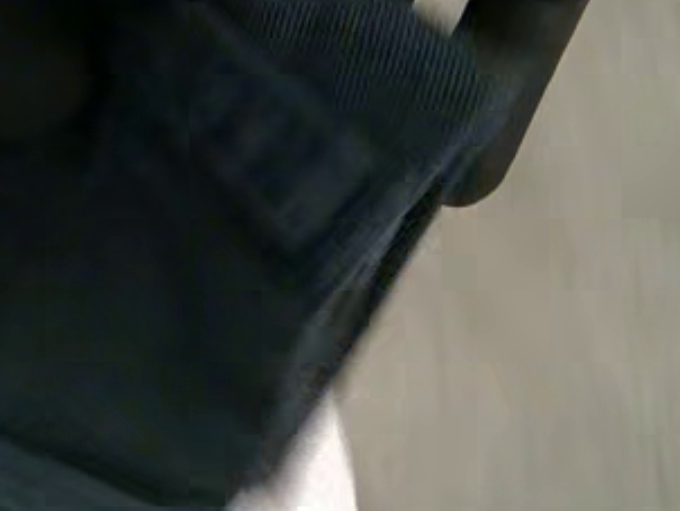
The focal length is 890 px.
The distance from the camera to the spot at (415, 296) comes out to 66.2 centimetres.
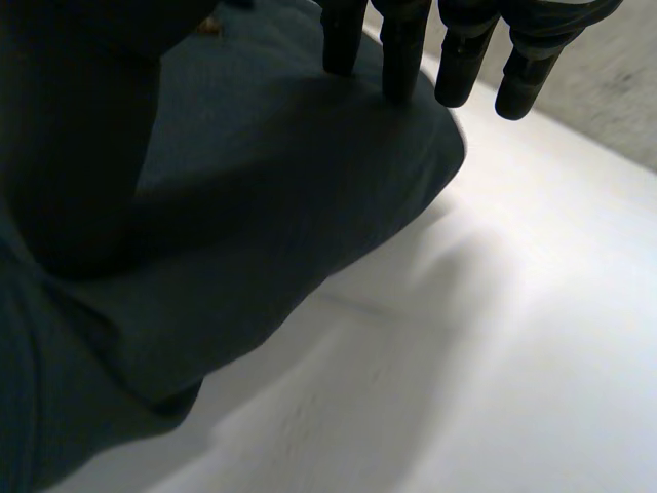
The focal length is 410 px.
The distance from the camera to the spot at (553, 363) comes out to 18.3 centimetres.
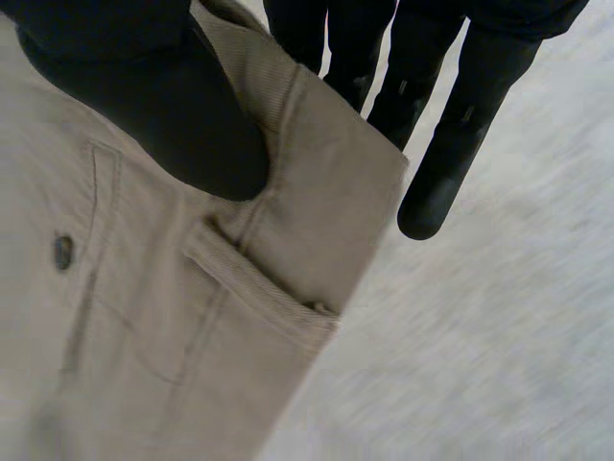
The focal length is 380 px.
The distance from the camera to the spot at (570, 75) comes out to 56.1 centimetres.
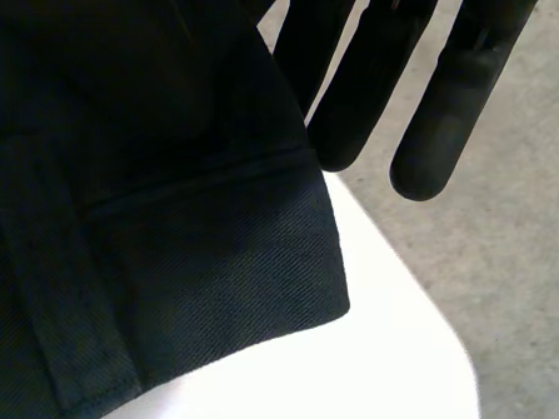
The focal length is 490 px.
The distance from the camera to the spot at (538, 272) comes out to 55.0 centimetres.
